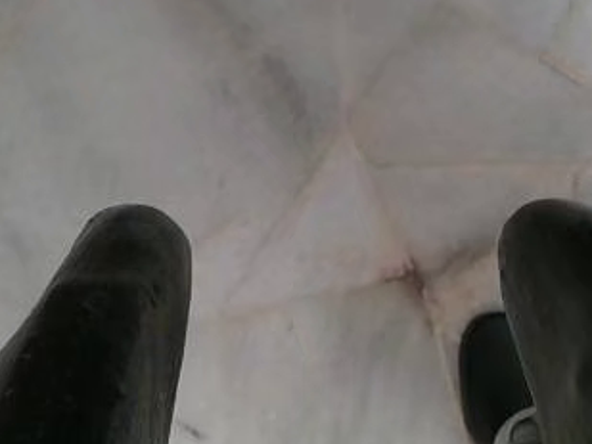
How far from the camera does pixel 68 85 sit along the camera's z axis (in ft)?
2.285

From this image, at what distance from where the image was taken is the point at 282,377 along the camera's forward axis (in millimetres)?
668

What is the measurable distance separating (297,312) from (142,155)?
7.63 inches

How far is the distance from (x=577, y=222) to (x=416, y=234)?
1.873ft

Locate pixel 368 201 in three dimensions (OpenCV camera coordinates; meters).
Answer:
(0.060, -0.018, 0.665)

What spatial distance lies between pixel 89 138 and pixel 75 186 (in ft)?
0.145

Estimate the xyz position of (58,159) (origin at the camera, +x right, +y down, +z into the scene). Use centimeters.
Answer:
(-21.4, -5.6, 69.5)

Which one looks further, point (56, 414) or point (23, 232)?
point (23, 232)

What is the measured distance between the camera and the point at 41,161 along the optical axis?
696 millimetres

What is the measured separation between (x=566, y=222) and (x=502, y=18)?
0.612 m

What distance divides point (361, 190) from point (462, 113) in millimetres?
108

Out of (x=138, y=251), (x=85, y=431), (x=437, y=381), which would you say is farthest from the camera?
(x=437, y=381)

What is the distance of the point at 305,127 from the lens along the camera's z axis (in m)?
0.673

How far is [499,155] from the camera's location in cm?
65.8

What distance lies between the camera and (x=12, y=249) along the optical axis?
2.285ft

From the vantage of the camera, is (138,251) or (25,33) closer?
(138,251)

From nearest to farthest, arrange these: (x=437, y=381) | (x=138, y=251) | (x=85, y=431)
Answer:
(x=85, y=431) → (x=138, y=251) → (x=437, y=381)

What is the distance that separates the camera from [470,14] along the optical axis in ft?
2.184

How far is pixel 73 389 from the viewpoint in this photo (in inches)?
2.46

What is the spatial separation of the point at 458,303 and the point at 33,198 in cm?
38.4

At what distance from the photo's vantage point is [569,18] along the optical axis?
659mm

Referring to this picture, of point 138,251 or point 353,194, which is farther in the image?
point 353,194

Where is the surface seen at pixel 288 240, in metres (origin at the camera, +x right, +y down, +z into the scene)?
(-0.008, 0.015, 0.671)
